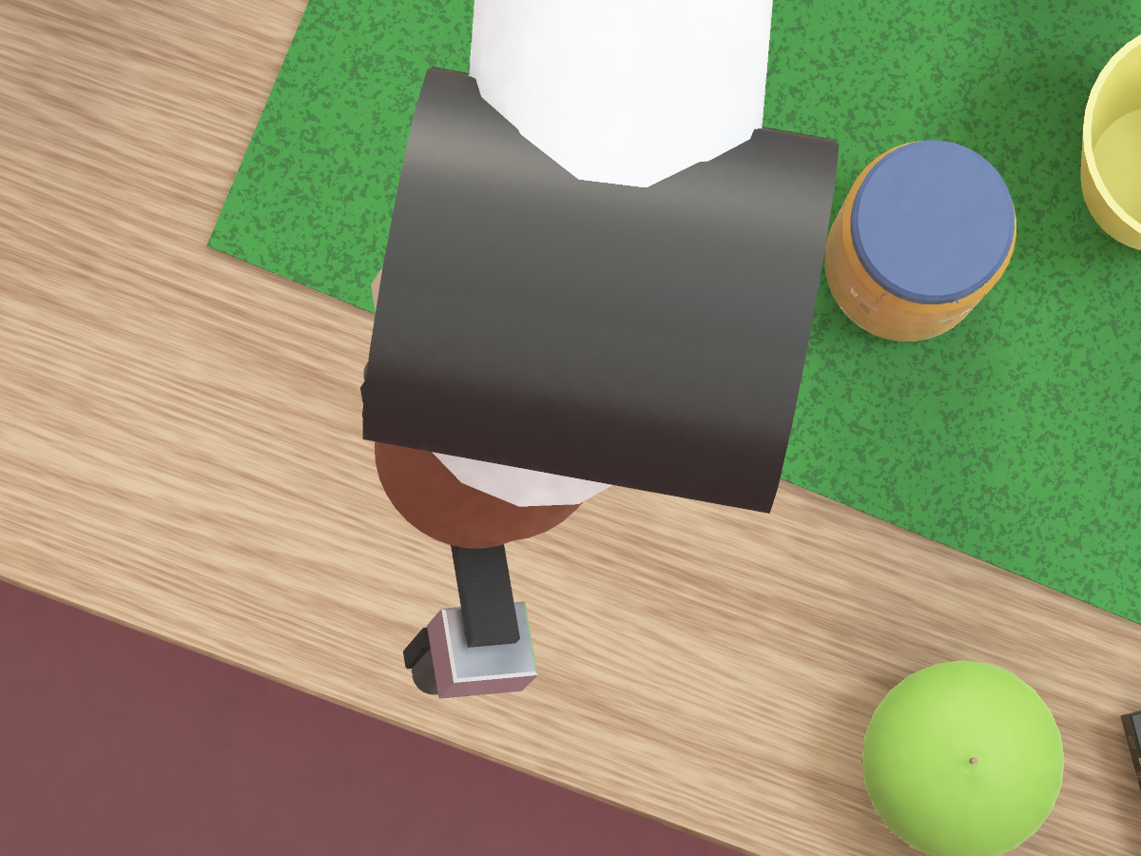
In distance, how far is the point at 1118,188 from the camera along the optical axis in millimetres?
1654

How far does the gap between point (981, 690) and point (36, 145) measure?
453mm

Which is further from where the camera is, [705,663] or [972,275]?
[705,663]

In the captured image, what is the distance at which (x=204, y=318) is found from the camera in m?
1.656

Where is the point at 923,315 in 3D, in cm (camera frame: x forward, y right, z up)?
(155.1, 13.8, 4.4)

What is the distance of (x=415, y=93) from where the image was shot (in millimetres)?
1661

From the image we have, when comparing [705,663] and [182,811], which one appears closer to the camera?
[705,663]

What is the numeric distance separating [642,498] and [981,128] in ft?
0.688

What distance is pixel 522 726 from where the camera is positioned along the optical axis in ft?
5.387

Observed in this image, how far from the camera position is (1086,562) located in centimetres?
164.5

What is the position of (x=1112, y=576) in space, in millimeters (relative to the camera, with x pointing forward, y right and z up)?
(1645, 224, -62)

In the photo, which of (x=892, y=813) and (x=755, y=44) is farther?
(x=892, y=813)

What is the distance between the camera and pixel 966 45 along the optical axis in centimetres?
166.3

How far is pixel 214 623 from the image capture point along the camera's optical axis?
5.397 feet

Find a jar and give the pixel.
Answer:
[919,240]

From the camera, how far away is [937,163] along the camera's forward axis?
1529 millimetres

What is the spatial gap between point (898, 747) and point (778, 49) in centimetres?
30.0

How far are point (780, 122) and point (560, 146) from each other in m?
0.614
